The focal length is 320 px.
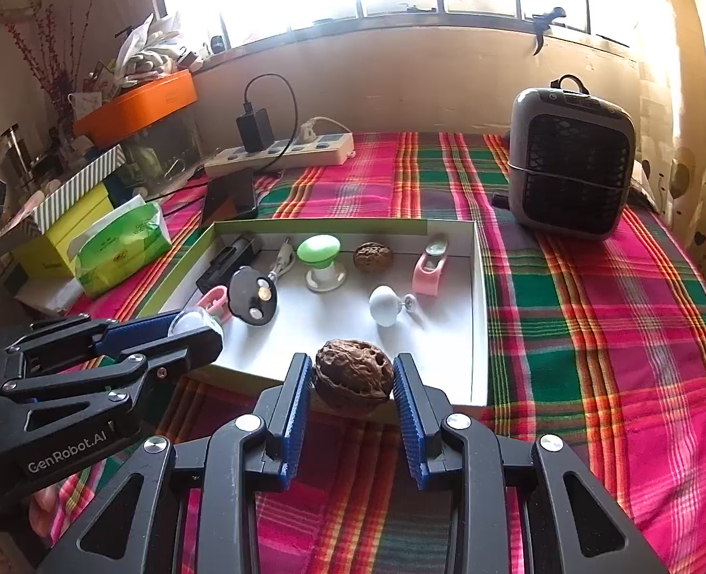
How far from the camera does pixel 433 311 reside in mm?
211

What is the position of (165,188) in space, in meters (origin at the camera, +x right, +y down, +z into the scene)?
(-0.365, -0.192, 0.512)

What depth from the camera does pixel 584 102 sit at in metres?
0.16

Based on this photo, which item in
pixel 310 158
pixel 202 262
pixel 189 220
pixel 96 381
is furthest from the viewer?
pixel 310 158

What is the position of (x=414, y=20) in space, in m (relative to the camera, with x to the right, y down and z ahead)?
(0.105, -0.446, 0.378)

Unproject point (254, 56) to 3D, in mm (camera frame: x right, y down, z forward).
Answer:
(-189, -446, 468)

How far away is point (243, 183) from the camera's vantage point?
408mm

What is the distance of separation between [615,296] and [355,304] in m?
0.22

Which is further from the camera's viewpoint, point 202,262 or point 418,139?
point 418,139

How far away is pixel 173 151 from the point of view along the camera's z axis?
0.52m

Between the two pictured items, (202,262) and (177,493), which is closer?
(177,493)

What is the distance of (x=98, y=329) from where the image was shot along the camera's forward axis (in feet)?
0.41

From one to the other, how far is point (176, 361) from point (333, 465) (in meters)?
0.10

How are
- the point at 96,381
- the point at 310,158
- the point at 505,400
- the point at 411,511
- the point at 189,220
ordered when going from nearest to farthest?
the point at 96,381 < the point at 411,511 < the point at 505,400 < the point at 189,220 < the point at 310,158

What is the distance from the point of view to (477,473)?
5.8 cm

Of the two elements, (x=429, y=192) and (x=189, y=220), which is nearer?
(x=429, y=192)

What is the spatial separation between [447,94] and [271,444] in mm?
572

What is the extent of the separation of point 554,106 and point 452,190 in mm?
164

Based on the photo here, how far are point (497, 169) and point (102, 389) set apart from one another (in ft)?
1.45

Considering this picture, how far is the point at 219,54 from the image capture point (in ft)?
1.55

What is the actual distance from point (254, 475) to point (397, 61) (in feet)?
1.91

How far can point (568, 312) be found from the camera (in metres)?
0.19

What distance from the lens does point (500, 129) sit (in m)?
0.47
